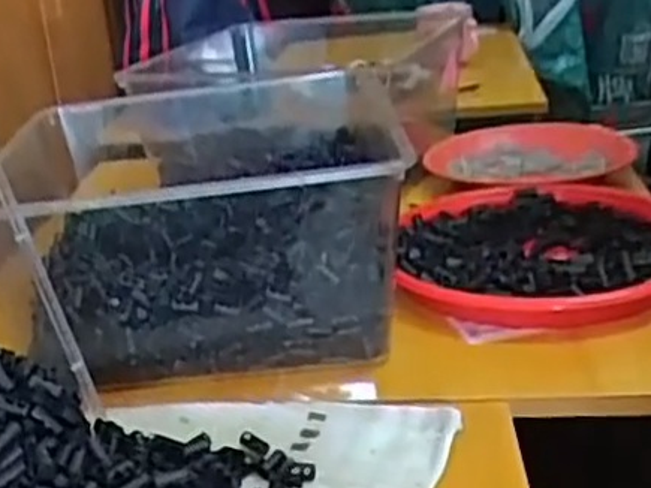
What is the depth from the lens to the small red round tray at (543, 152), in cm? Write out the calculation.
Edge pixels: (421, 159), (637, 147)
Real span across the line of sight ≈ 22.4 cm
Span in pixels = √((637 − 421)² + (159 − 147)²) = 216 px
Focal length ≈ 960 px
Distance from the camera = focal length × real span / span in pixels = 960 × 22.4 / 216 = 99.6 cm
